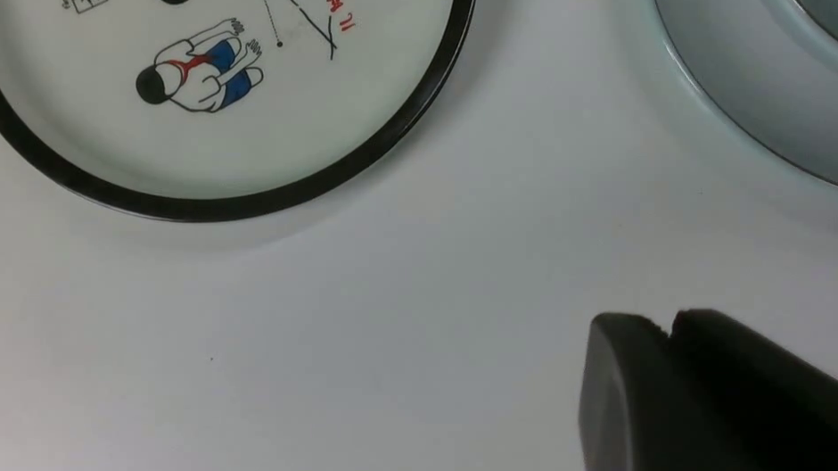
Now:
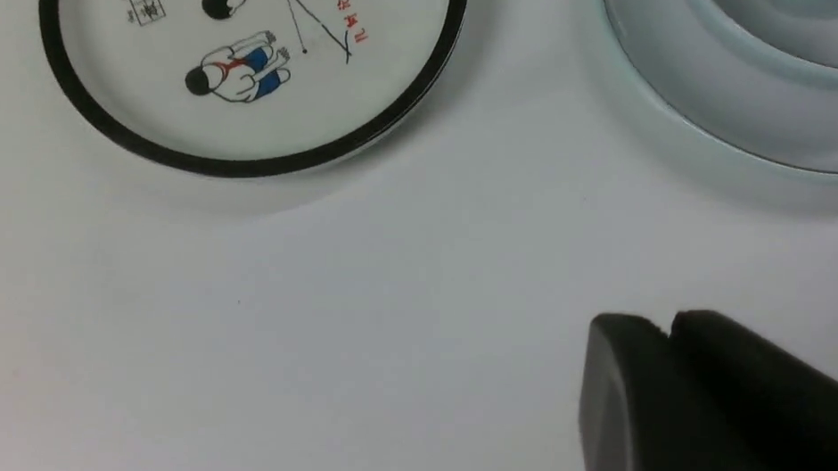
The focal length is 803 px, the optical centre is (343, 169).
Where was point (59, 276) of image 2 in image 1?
[1, 330]
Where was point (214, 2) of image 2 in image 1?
out of view
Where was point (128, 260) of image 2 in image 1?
[82, 309]
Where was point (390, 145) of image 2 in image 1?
[387, 160]
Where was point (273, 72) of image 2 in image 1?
[242, 72]
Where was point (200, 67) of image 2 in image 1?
[152, 67]
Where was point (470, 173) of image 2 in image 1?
[482, 193]
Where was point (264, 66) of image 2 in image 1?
[231, 64]
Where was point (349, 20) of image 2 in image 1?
[333, 3]
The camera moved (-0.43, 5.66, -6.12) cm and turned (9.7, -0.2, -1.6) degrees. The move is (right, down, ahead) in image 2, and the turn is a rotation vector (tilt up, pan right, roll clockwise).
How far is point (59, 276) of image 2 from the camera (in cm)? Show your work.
In image 1: (1, 330)
Lens distortion: small
Corrected for the turn = (1, 330) rotated by (-9.7, 0.2, 1.6) degrees = (-19, 467)
Shift in y = 467 - 276 = 191 px
Pixels from centre = 467 - 169 = 298 px
Depth = (focal length * move down - pixels from centre * move ahead) / shift = (803 * 5.66 - 298 * (-6.12)) / 191 = (4544.98 - (-1823.76)) / 191 = 6368.74 / 191 = 33.3 cm
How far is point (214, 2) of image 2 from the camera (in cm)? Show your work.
In image 1: out of view, so can't triangulate
Depth by eye: about 36.9 cm
